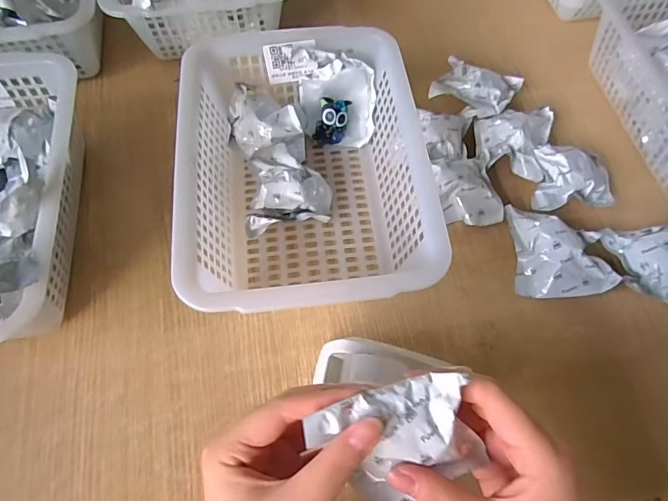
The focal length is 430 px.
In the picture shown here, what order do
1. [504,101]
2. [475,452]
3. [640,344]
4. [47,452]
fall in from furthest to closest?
1. [504,101]
2. [640,344]
3. [47,452]
4. [475,452]

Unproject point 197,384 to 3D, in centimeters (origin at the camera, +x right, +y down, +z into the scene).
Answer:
(-11.0, 10.8, 34.9)

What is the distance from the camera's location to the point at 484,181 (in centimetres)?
41.2

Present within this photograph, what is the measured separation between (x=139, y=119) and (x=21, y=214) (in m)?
0.198

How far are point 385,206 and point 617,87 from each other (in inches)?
11.55

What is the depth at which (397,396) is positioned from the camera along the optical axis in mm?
217

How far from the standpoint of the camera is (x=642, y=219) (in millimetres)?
419

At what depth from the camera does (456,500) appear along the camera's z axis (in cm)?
21.0

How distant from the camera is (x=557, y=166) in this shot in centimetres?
41.4

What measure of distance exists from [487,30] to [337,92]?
0.853 ft

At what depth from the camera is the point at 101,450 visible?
1.073 ft

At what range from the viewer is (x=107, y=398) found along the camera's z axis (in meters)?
0.344

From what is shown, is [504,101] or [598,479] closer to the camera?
[598,479]

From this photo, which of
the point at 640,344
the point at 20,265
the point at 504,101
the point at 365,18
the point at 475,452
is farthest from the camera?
the point at 365,18

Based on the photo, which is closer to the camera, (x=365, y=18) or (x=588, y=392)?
(x=588, y=392)

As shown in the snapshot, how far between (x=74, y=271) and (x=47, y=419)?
123mm

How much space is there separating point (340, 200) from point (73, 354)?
267mm

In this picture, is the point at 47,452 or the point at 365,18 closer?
the point at 47,452

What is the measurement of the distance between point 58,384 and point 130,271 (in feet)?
0.346

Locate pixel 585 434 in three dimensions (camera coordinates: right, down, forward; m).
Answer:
(0.199, 0.146, 0.343)

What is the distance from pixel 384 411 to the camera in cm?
21.4

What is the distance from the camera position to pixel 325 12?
0.564 meters

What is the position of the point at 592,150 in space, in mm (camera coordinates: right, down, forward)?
(273, -106, 457)
